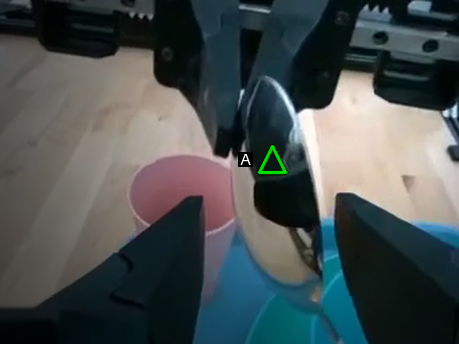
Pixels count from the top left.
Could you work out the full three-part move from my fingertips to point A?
0.1 cm to the right; 1.6 cm up; 0.6 cm back
